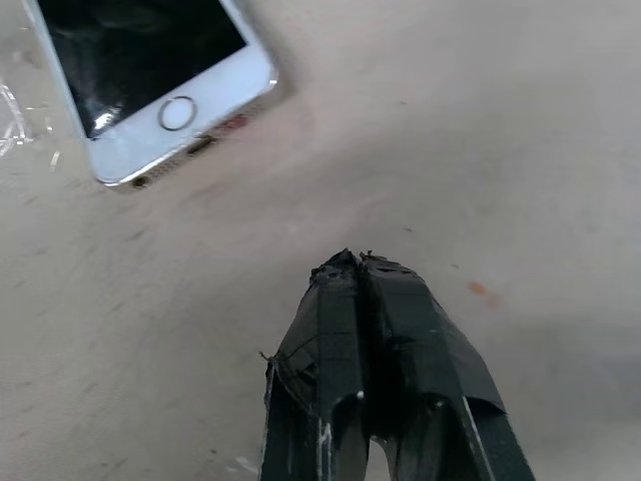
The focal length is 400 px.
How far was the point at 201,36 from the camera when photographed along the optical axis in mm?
116

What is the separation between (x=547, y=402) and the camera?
9.2cm

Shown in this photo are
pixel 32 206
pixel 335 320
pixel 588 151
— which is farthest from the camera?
pixel 32 206

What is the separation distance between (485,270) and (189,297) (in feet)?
0.268

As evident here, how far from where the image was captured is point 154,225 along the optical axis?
120 mm

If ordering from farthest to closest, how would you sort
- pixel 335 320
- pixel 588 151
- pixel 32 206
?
1. pixel 32 206
2. pixel 588 151
3. pixel 335 320

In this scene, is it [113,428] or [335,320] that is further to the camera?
[113,428]

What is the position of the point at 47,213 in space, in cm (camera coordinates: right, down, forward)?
(-8.7, -0.8, 12.7)

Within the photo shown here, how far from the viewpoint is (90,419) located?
0.110 meters

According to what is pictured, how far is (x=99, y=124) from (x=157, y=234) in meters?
0.037

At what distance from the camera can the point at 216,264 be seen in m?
0.115

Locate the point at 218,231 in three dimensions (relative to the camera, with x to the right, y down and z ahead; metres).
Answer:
(-0.029, -0.002, 0.117)

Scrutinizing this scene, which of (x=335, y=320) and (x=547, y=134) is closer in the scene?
(x=335, y=320)

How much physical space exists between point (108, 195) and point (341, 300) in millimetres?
90

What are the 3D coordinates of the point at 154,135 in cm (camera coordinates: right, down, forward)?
(-4.7, -3.0, 11.4)

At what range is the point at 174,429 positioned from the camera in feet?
0.344

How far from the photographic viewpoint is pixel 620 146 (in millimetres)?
102

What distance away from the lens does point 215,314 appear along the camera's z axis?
0.366 feet

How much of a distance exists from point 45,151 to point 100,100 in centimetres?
3.2

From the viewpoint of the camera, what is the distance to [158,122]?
0.374ft

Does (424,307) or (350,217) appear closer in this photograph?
(424,307)

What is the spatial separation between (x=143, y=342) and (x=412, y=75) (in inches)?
4.34
